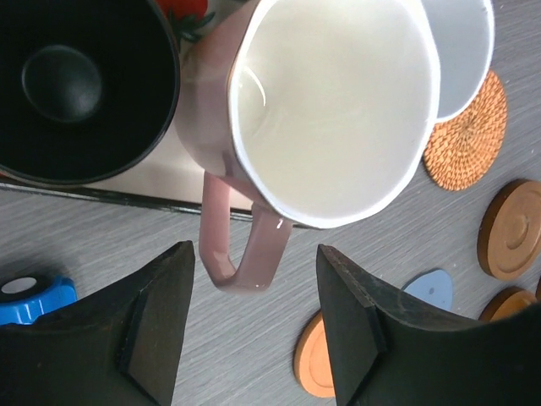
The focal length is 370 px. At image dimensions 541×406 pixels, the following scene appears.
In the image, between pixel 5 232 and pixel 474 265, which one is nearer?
pixel 5 232

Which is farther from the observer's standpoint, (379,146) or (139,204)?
(139,204)

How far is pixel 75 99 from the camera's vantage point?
0.553ft

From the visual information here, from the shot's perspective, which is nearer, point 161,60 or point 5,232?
point 161,60

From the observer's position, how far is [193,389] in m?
0.252

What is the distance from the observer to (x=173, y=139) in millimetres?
203

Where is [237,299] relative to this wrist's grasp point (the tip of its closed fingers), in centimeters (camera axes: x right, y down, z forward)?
(-1.6, 4.8, 10.3)

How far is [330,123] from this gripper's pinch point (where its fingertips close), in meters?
0.063

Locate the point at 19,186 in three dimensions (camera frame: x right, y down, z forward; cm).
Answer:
(-12.2, -0.8, 17.2)

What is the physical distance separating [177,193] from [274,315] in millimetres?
122

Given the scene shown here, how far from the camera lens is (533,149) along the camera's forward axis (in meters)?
0.383

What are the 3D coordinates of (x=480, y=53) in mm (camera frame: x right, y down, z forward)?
(102, -73, 179)

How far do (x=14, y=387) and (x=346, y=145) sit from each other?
0.132 metres

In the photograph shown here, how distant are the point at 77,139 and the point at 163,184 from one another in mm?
60

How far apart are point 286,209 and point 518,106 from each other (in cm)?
34.5

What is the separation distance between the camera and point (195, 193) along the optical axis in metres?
0.211

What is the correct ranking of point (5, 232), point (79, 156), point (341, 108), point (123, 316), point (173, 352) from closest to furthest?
1. point (123, 316)
2. point (173, 352)
3. point (79, 156)
4. point (341, 108)
5. point (5, 232)

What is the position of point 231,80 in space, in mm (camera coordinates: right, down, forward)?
(-11, -34, 103)

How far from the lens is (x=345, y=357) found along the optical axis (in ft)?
0.302

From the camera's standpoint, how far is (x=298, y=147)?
0.164 meters

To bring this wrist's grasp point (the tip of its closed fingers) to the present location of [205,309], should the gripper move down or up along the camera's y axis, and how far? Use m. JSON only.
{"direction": "down", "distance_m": 0.053}

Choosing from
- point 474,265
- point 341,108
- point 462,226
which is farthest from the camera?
point 474,265

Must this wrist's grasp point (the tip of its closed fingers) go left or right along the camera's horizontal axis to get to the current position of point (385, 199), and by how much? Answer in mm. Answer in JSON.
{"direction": "right", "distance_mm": 48}

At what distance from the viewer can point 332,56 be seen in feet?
0.491

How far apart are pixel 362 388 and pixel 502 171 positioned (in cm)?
36.3

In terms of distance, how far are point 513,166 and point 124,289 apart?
0.403 meters

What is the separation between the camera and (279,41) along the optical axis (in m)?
0.159
